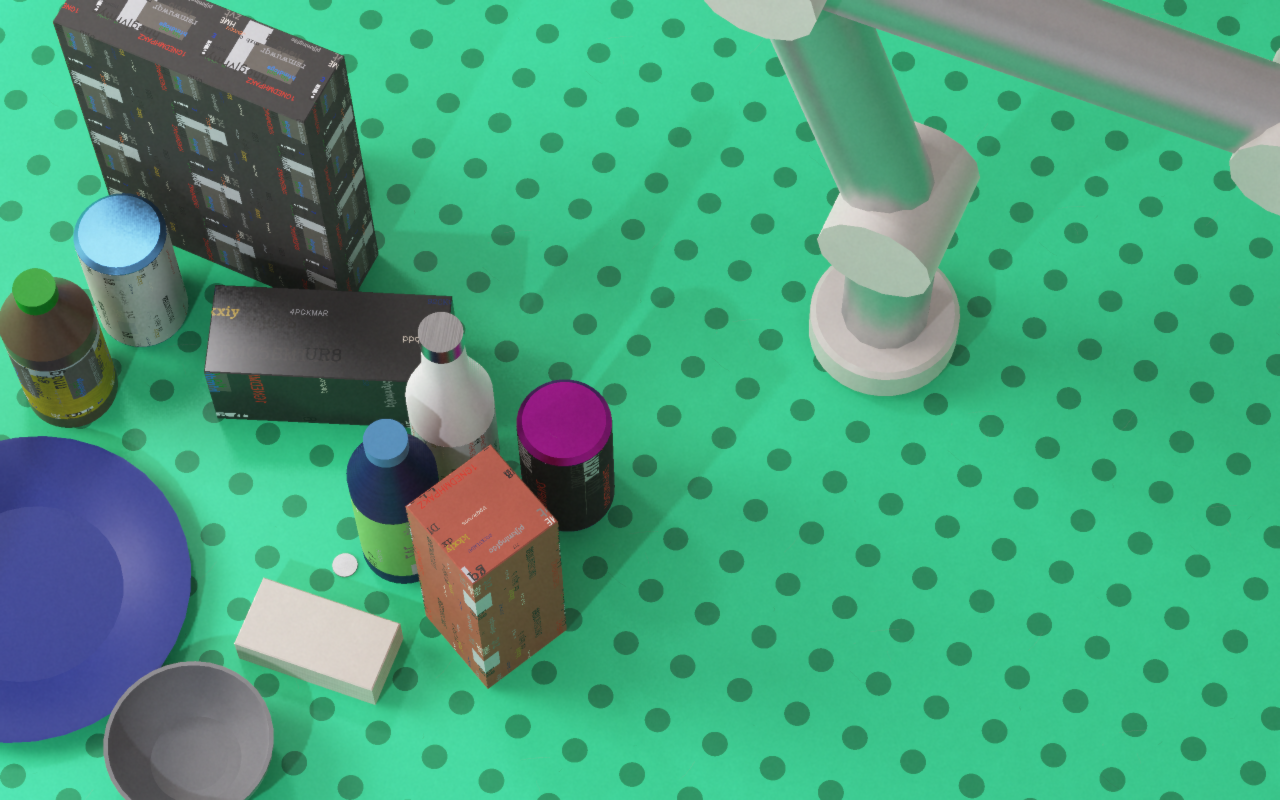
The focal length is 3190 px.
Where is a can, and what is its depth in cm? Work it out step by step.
Location: (131, 269)
Edges: (88, 285), (174, 254)
Size in pixels = √((174 - 88)² + (285 - 254)²) = 91 px
Physical size ≈ 6.5 cm
Depth = focal length · physical size / size in pixels = 3190 · 6.5 / 91 = 227.9 cm
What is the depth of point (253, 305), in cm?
228.1
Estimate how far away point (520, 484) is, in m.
2.092
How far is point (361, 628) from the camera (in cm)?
222.5
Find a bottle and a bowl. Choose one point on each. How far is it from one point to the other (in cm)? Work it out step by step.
Bottle: at (450, 396), depth ≈ 214.6 cm
Bowl: at (189, 735), depth ≈ 222.0 cm
Gap across the image ≈ 30.0 cm
Depth gap = 222.0 - 214.6 = 7.4 cm
Total distance = √(gap across the image² + depth gap²) = √(30.0² + 7.4²) = 30.9 cm
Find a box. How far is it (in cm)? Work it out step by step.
Location: (314, 353)
Edges: (325, 423), (331, 290)
Size in pixels = √((331 - 325)² + (423 - 290)²) = 133 px
Physical size ≈ 10.0 cm
Depth = focal length · physical size / size in pixels = 3190 · 10.0 / 133 = 239.8 cm
